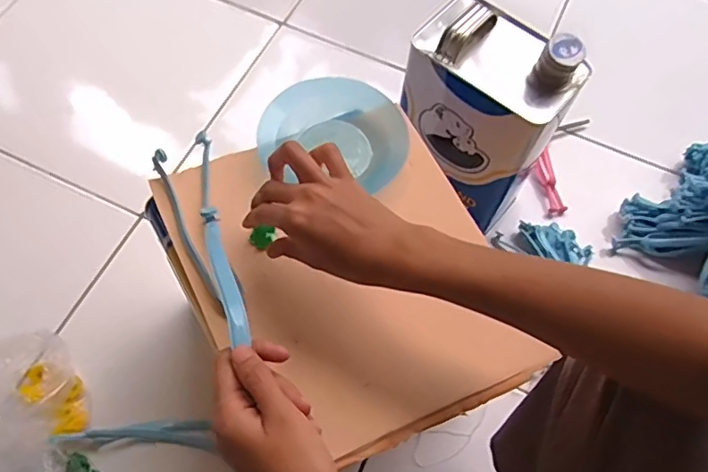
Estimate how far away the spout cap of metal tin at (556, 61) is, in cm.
56.8
